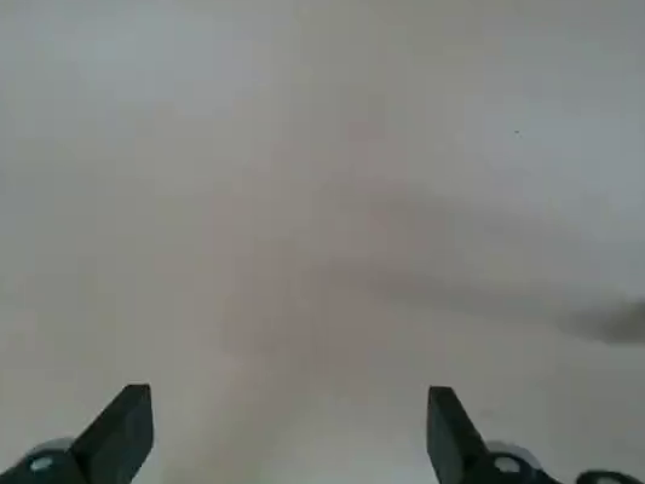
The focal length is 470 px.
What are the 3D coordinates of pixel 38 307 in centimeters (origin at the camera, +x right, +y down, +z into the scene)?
(-37.5, 8.7, 61.1)

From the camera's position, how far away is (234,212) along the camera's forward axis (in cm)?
59.3

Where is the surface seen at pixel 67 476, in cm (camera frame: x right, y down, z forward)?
(-5.3, 4.8, 9.6)

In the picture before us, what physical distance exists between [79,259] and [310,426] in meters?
0.391

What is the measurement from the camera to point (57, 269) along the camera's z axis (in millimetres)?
599

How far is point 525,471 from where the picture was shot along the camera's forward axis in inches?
3.71

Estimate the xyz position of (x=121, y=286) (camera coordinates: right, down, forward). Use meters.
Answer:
(-0.263, 0.058, 0.610)

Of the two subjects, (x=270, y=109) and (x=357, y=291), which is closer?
(x=270, y=109)

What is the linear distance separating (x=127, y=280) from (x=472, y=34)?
527 mm

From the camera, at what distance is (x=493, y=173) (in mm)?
598

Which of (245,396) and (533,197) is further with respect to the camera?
(245,396)

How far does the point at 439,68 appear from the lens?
1.848 ft

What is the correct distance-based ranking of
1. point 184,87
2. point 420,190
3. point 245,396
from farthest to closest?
point 245,396, point 420,190, point 184,87

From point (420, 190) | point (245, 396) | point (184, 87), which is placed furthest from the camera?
point (245, 396)

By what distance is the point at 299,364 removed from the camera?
0.650 metres

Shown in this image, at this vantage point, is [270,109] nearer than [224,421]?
Yes

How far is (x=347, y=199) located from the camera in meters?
0.596

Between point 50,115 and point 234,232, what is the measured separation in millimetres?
259

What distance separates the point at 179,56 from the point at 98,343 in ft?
1.271

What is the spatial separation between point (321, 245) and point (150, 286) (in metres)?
0.230

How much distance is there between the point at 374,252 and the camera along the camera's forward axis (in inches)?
24.24

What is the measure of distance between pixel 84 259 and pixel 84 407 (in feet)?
0.711

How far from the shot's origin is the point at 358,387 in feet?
2.177
